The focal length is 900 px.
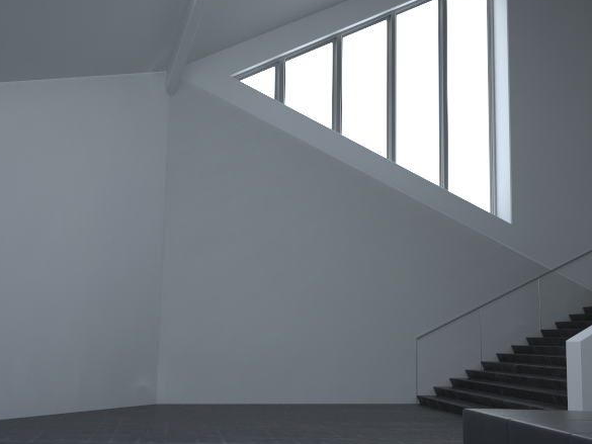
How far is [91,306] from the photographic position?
14.0 m

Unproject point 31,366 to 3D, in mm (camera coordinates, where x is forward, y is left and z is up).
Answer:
(12667, 3766, -2064)

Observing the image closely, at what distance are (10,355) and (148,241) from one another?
12.8ft

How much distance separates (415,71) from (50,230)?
946cm

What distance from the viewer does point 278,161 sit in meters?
17.1

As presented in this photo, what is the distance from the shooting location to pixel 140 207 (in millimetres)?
15373

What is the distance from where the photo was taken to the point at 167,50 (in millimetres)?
15748

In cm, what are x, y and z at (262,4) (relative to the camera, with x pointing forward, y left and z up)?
(1650, 62, 403)

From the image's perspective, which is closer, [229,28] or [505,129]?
[229,28]

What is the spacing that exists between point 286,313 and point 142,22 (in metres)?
6.01

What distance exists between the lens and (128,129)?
49.5 ft

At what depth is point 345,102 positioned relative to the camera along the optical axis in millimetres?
18605

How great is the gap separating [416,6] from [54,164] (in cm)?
965

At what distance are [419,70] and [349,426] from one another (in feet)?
30.5

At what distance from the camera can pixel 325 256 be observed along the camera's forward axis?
56.9 feet

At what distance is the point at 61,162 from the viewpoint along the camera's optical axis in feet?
44.0

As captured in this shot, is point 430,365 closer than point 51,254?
No

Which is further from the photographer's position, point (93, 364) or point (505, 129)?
point (505, 129)

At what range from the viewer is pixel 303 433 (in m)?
11.6

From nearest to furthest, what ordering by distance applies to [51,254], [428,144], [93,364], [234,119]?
[51,254] < [93,364] < [234,119] < [428,144]

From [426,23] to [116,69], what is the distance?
779 centimetres

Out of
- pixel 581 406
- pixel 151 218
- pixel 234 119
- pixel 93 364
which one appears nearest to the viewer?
pixel 581 406

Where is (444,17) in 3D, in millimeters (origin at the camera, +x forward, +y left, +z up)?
(19739, -3248, 4478)
